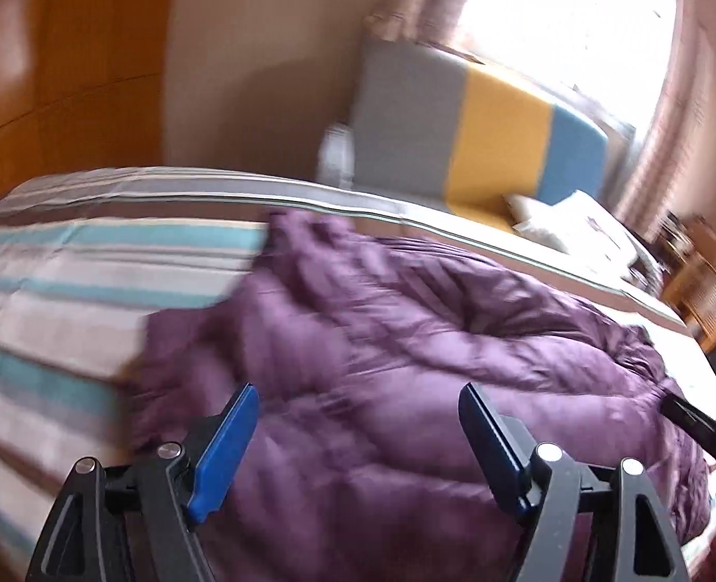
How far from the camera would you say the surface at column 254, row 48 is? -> 1.050 m
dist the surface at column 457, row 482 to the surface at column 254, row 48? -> 1.572 m
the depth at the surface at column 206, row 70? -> 1.097 m
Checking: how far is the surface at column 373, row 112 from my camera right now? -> 0.963 m
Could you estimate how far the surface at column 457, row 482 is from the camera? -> 0.109 m
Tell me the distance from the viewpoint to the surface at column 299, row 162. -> 1.389 m
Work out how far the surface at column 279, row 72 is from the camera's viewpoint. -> 1.129 m
